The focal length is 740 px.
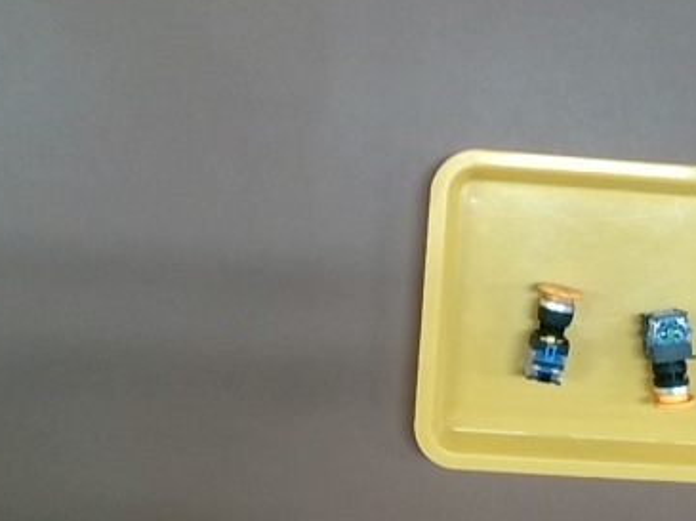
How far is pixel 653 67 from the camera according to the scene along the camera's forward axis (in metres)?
0.581

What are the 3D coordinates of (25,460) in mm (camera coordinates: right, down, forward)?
(-277, 174, 667)

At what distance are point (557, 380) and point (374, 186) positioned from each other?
8.62 inches

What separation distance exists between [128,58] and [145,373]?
0.853ft

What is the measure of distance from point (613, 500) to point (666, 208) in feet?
0.854

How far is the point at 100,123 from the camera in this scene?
62.8cm

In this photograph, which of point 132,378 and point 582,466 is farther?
point 132,378

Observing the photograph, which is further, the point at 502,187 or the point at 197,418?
the point at 197,418

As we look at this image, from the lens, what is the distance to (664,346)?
0.575m

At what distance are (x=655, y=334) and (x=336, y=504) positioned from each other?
31.0 centimetres

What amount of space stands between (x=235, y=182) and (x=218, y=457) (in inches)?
9.33

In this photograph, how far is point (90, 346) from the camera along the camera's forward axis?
25.61 inches

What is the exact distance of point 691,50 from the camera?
1.893 feet

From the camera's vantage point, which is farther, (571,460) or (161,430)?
(161,430)

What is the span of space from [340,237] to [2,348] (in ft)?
0.990

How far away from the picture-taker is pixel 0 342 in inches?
25.86

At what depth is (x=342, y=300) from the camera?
2.056 ft

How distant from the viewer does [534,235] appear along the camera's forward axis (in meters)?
0.607

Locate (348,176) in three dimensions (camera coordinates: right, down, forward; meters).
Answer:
(0.001, -0.069, 0.615)

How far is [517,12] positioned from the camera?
1.927ft

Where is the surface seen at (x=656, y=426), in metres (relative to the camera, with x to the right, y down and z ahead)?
(0.269, 0.145, 0.614)
